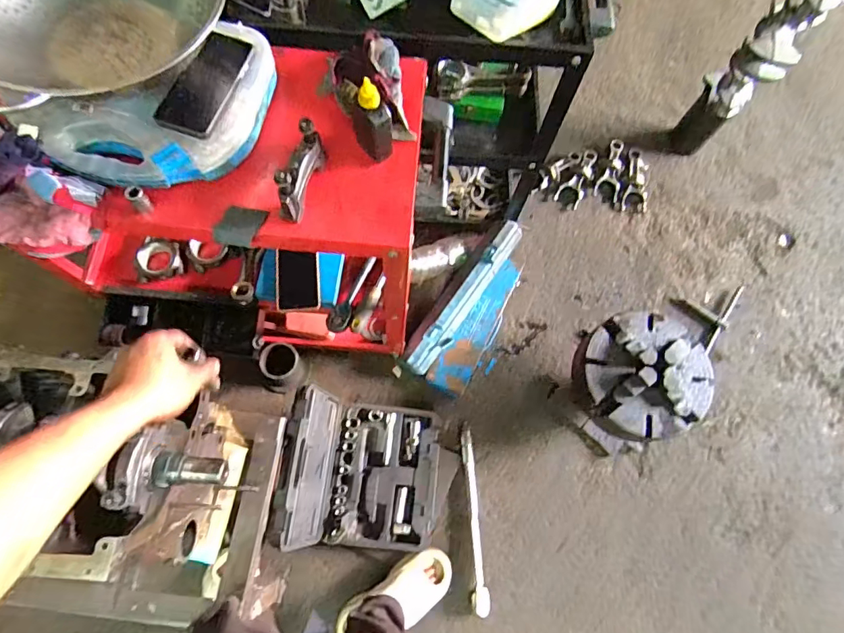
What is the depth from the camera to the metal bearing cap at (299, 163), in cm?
67.8
